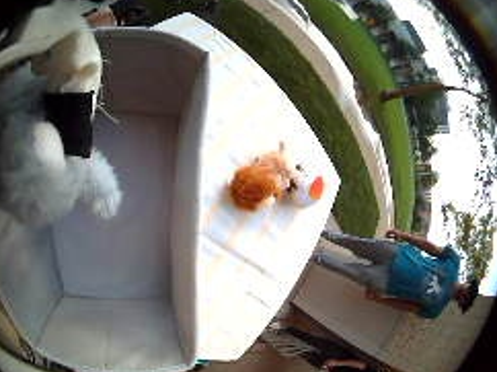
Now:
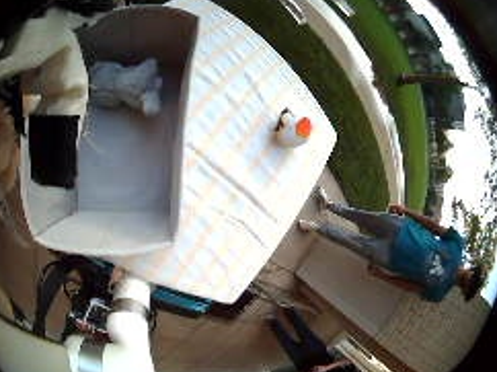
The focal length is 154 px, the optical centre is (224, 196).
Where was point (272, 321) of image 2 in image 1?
[270, 344]
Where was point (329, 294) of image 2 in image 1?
[327, 320]
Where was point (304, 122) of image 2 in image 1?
[317, 181]
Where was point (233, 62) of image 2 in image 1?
[238, 110]
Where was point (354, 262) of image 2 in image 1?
[351, 288]
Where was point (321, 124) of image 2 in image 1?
[326, 172]
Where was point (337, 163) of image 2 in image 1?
hidden
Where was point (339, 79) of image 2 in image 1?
[327, 102]
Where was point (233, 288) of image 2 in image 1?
[235, 349]
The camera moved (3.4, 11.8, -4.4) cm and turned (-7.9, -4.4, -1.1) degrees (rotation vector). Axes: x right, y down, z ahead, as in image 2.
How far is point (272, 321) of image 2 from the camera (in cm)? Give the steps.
In image 1: (270, 344)
Lens distortion: too large to triangulate
Depth ~ 179.8 cm
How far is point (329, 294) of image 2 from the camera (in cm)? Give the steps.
In image 1: (327, 320)
Lens distortion: too large to triangulate
Depth ~ 121.9 cm
